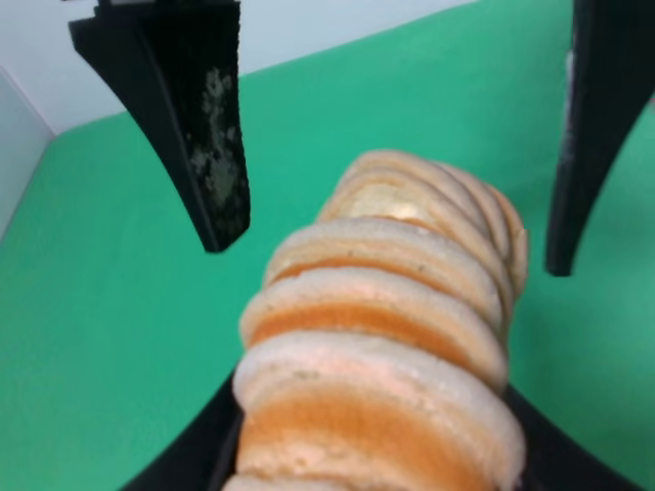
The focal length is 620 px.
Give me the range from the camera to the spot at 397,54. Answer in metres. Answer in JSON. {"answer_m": 0.527}
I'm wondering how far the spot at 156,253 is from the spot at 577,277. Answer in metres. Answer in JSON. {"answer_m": 0.290}
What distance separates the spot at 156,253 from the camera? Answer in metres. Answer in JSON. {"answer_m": 0.460}
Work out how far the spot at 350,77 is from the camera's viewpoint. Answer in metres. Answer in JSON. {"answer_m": 0.528}
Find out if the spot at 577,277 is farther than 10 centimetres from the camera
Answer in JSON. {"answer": true}
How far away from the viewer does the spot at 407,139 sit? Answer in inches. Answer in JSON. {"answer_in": 17.8}
